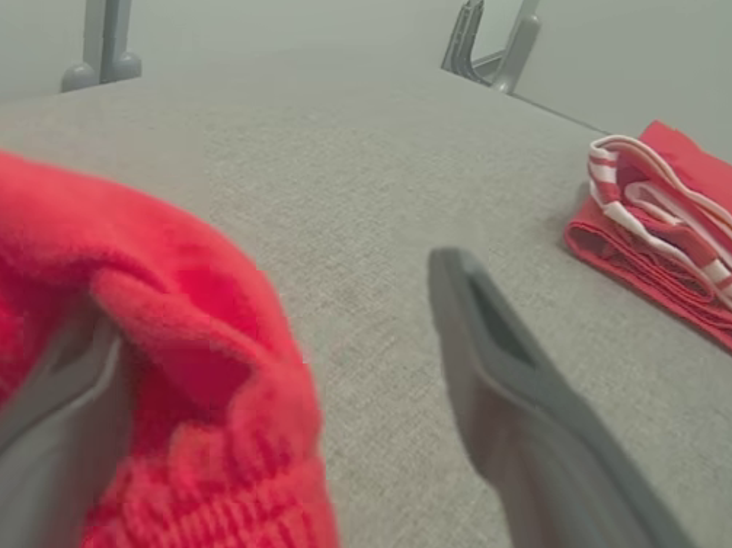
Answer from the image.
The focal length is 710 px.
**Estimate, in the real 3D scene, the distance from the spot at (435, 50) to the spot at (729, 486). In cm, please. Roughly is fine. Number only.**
138

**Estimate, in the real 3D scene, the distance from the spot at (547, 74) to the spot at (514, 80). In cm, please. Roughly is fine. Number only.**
7

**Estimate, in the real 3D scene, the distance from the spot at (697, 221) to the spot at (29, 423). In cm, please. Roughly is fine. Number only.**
35

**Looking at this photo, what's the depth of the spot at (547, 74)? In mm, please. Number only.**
1525

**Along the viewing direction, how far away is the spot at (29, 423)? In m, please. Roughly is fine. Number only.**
0.07

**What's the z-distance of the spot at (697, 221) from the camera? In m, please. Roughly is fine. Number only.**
0.36

